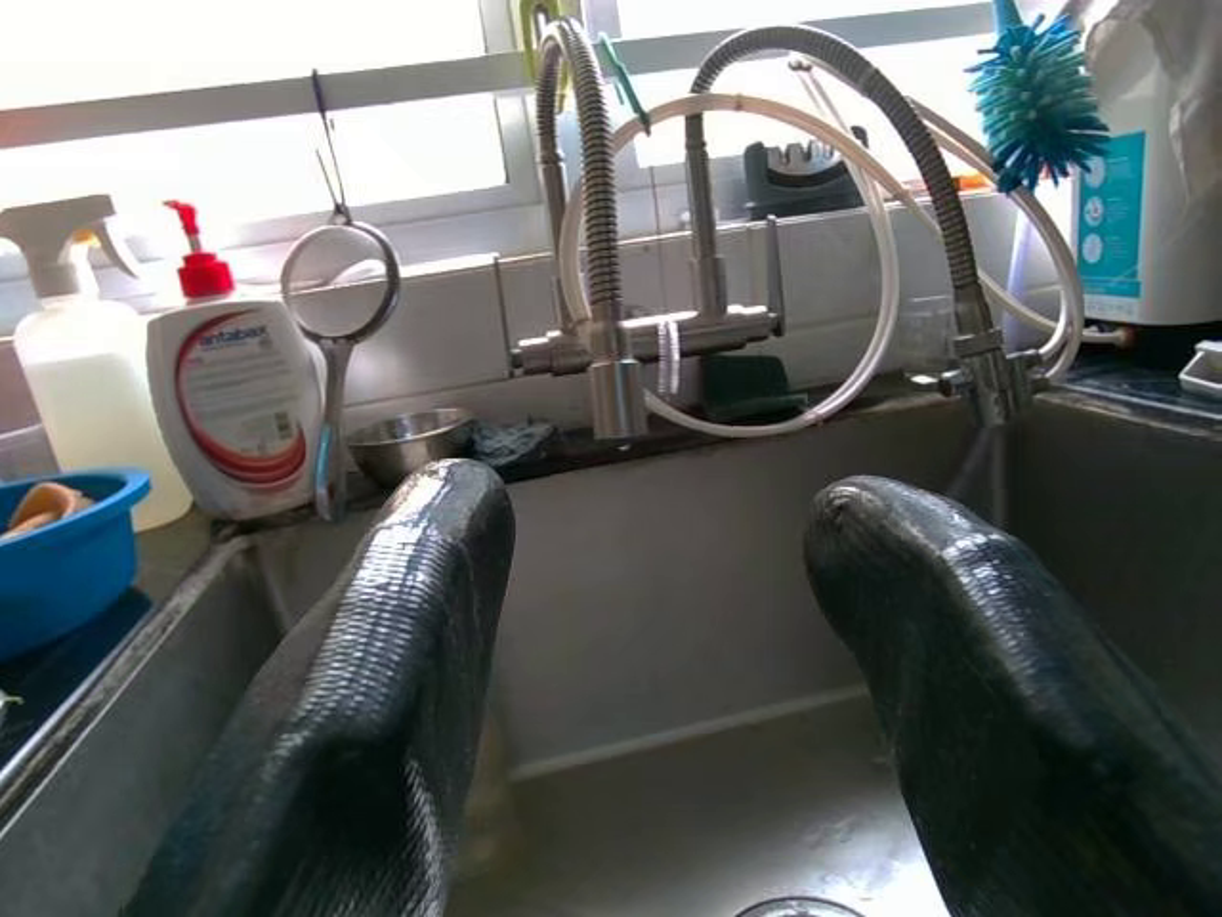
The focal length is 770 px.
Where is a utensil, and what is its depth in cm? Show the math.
Location: (392, 447)
Edge pixels: (360, 466), (470, 414)
Apparent size = sqrt((470 - 360)^2 + (466 - 414)^2) = 122 px
True size ≈ 8.2 cm
Distance = focal length * true size / apparent size = 770 * 8.2 / 122 = 51.8 cm
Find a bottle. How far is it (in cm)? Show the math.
Location: (79, 348)
Edge pixels: (27, 381), (142, 353)
Apparent size = sqrt((142 - 27)^2 + (381 - 353)^2) = 118 px
True size ≈ 7.2 cm
Distance = focal length * true size / apparent size = 770 * 7.2 / 118 = 47.0 cm
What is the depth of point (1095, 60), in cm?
47.6
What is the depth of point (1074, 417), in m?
0.479
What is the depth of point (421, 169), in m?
0.597
